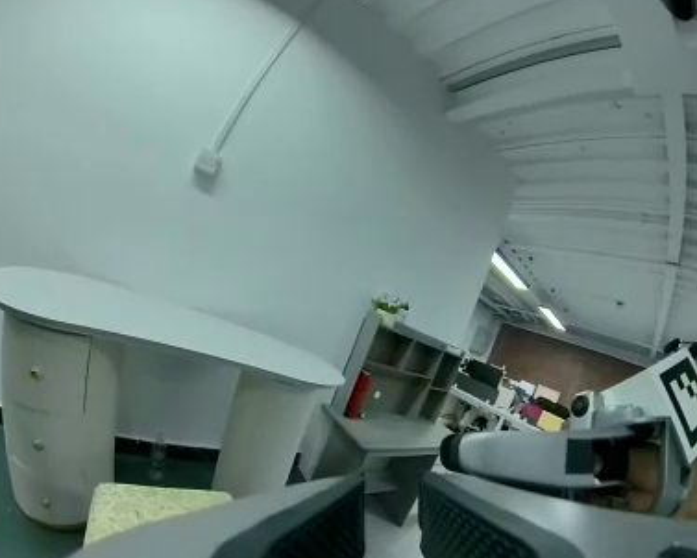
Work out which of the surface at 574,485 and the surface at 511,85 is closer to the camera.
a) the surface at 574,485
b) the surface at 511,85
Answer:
a
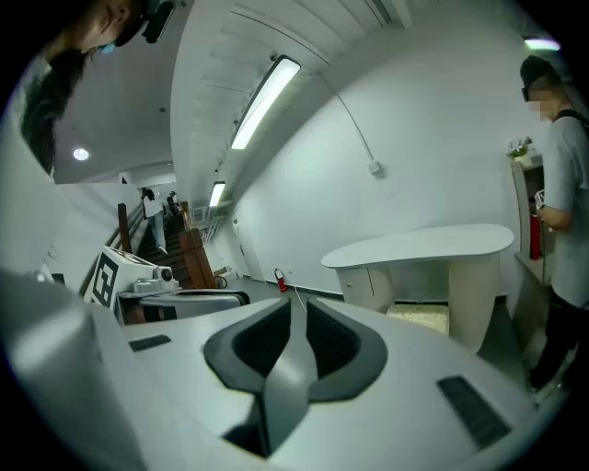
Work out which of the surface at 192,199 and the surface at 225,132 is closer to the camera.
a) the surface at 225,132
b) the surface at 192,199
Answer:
a
